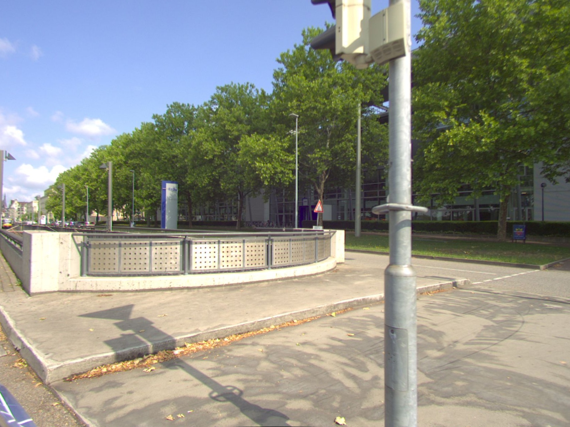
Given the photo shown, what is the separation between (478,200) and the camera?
17.9 meters

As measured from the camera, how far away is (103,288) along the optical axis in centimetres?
512

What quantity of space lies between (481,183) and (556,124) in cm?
381

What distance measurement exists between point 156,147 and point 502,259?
46243mm

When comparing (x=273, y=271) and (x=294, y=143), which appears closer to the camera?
(x=273, y=271)

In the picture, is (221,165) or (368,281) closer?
(368,281)

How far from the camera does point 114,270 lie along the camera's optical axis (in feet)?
17.4

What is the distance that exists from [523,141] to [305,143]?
14.5 meters

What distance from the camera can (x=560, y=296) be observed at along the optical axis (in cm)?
812

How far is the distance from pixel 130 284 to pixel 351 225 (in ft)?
116

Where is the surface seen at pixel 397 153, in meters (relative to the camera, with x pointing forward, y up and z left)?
(28.77, 4.67, -9.05)

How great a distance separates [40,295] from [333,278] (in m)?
5.91

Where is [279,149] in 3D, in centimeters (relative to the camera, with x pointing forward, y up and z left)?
(2596, 453, 42)

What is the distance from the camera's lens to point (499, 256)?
16.9 m

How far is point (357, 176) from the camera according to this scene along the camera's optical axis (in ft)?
122

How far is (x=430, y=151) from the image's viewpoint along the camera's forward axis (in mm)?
45611

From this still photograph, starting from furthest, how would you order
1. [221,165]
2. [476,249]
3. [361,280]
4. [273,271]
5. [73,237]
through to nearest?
[73,237] > [221,165] > [476,249] > [361,280] > [273,271]

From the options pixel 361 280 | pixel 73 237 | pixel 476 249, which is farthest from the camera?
pixel 73 237

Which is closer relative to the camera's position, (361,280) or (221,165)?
(361,280)

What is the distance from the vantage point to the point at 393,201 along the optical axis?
186ft

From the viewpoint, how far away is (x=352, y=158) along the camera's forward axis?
100 feet

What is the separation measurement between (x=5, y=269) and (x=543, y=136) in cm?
2201

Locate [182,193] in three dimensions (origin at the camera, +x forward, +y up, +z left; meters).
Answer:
(42.22, 2.38, 12.25)
